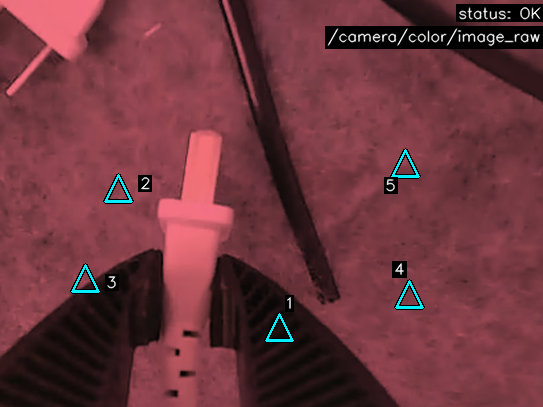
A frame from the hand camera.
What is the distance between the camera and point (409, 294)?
~15.4 cm
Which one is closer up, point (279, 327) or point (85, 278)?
point (279, 327)
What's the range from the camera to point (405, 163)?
~14.2 cm
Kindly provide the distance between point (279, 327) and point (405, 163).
~5.5 cm
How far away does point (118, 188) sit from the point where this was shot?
~13.9 cm
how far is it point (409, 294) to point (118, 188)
~7.7 cm
